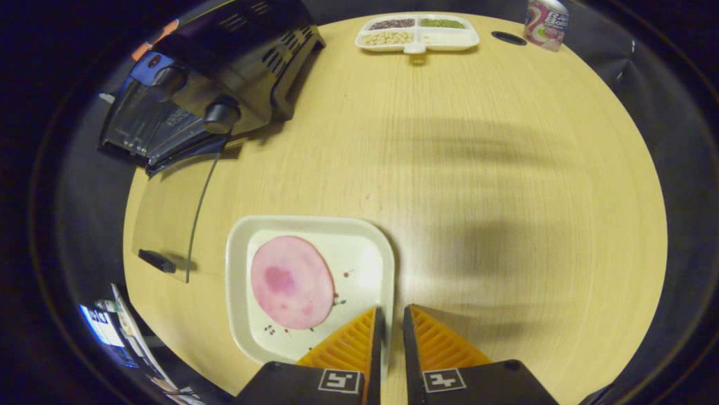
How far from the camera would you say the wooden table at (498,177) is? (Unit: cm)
about 13.3cm

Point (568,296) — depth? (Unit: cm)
about 8.9cm

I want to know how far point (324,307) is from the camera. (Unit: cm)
about 14.2cm

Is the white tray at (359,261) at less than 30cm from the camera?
yep

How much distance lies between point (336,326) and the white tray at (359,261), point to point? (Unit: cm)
about 5.8cm

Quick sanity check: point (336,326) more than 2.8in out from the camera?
yep

